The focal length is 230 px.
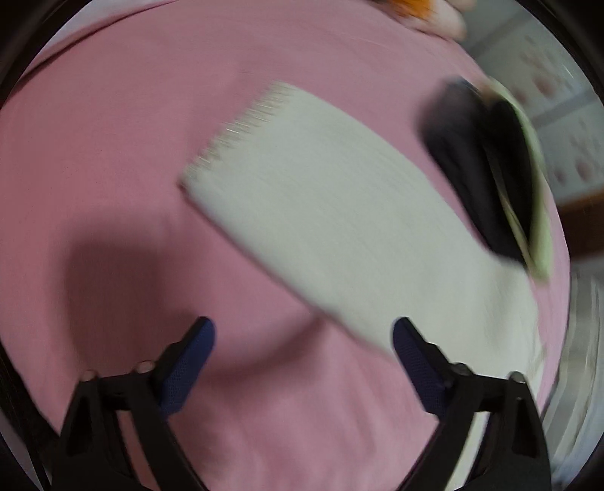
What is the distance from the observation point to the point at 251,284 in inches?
4.83

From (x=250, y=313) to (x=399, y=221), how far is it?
0.117 m

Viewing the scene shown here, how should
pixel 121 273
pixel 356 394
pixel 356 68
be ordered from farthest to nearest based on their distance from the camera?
pixel 356 68, pixel 356 394, pixel 121 273

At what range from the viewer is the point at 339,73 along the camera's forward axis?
0.576 ft

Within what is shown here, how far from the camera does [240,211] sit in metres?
0.116

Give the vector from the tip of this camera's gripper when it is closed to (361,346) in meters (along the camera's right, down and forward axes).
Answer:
(0.039, 0.025, 0.011)

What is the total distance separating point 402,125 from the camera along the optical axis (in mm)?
191

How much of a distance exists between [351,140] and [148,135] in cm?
14.2

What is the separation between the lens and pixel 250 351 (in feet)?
0.383

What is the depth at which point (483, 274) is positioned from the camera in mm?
204

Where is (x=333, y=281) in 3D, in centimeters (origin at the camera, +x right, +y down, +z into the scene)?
(1.8, 1.5, 12.8)

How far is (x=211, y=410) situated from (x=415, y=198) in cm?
20.6

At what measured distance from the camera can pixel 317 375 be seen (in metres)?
0.127

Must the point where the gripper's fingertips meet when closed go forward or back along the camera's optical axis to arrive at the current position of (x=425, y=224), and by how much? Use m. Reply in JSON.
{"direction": "forward", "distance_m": 0.038}

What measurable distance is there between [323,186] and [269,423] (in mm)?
146

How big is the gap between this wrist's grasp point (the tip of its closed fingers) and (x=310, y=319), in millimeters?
6

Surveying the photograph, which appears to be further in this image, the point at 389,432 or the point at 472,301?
the point at 472,301

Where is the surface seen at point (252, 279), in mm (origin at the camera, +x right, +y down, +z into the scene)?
(-26, 13, 123)

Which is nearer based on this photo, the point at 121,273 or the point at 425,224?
the point at 121,273

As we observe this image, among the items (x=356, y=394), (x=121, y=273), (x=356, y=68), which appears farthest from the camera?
(x=356, y=68)

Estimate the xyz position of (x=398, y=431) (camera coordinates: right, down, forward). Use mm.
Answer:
(82, 149, 142)

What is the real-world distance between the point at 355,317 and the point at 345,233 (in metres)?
0.051

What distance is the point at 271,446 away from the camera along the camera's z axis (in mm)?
107

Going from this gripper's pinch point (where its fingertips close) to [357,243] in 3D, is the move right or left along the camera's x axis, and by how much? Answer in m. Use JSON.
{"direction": "right", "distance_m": 0.034}

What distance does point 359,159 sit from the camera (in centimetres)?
15.1
